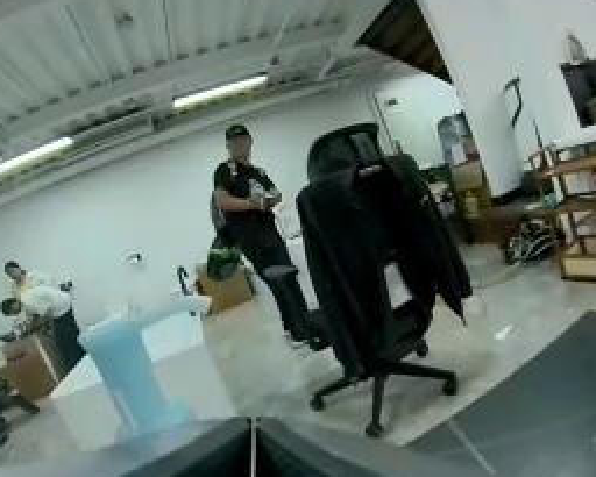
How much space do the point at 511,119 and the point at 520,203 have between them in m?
0.799

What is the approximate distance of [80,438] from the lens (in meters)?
1.220

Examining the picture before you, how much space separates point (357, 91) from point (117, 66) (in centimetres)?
326.3

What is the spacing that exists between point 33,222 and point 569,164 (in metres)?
5.414

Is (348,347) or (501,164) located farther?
(501,164)

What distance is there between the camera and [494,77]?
9.629 ft

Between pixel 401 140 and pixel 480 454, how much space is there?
16.128 feet

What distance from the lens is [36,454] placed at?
181.9 centimetres

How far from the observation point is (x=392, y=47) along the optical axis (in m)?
4.378

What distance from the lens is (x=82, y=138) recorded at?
3.762 m

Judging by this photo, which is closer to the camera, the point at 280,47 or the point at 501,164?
the point at 501,164

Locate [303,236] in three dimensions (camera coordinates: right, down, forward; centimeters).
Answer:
(2.0, -0.8, 117.3)

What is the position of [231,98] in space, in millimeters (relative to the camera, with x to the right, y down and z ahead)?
(-840, -1840, 4377)

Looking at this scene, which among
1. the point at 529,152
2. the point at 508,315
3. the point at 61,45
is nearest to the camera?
the point at 508,315

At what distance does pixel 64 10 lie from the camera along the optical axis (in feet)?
6.549

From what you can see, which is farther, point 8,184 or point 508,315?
point 8,184

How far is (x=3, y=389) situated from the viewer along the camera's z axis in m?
2.572

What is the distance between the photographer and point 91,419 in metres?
1.242

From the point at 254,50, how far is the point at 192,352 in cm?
355.8

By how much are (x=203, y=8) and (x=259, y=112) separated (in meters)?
1.790

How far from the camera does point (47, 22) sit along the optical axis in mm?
2011

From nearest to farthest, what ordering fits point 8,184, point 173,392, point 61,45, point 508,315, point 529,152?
point 173,392
point 508,315
point 61,45
point 529,152
point 8,184

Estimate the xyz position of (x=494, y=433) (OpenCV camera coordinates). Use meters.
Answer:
(0.158, 0.151, 0.241)
